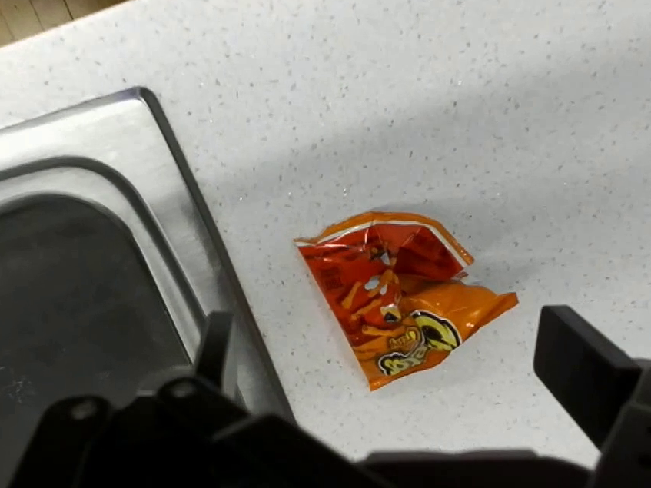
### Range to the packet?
33.6 cm

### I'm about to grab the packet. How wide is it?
9.0 cm

